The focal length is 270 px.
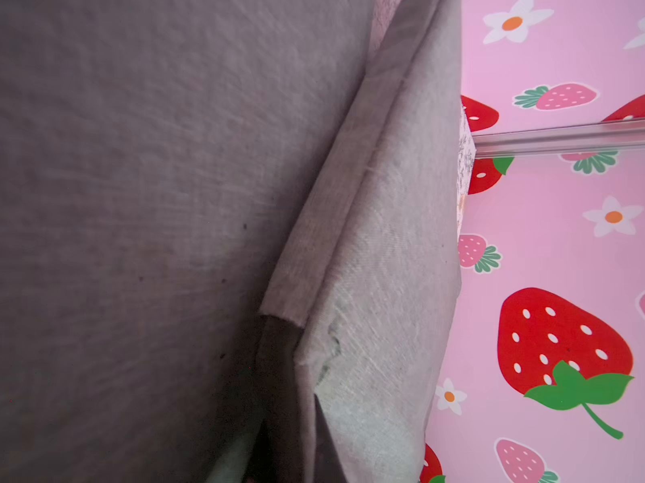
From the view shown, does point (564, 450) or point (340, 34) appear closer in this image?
point (340, 34)

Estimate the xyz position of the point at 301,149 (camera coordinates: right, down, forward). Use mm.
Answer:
(-8, -30, 96)

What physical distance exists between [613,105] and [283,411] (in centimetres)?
61.8

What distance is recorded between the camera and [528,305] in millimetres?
521

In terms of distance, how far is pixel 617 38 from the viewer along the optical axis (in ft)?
1.112

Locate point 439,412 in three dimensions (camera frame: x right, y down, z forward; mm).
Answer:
(238, 332, 573)

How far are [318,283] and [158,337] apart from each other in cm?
4.5

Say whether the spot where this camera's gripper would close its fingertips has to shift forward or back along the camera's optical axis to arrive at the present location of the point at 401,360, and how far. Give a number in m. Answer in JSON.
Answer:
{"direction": "forward", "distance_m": 0.064}

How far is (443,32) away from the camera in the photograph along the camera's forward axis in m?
0.123

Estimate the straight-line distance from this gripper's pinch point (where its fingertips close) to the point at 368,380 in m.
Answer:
0.042

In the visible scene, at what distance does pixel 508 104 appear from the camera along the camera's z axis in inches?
18.50

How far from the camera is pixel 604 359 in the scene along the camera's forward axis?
459 millimetres

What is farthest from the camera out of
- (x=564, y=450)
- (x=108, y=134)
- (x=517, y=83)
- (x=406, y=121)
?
(x=564, y=450)

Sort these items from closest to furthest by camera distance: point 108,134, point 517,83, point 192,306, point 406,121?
point 108,134, point 192,306, point 406,121, point 517,83

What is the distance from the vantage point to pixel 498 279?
55.2cm

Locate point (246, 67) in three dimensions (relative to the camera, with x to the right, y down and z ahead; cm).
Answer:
(-2.0, -4.3, 7.0)

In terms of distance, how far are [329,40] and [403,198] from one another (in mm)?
63

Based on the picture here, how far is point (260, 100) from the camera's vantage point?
7.6 centimetres

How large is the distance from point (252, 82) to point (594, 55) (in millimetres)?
481

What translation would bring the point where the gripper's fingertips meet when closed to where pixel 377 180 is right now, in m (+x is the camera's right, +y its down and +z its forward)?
(0.028, -0.072, 0.001)

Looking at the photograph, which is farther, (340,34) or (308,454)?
(340,34)

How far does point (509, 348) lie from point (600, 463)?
174mm

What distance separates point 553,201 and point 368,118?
57.7cm

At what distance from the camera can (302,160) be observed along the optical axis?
0.320 ft

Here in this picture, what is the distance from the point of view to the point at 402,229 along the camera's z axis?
12.0 centimetres

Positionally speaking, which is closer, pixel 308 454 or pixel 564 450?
pixel 308 454

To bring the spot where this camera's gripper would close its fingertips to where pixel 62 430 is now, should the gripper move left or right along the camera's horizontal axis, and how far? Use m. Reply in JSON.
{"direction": "left", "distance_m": 0.042}
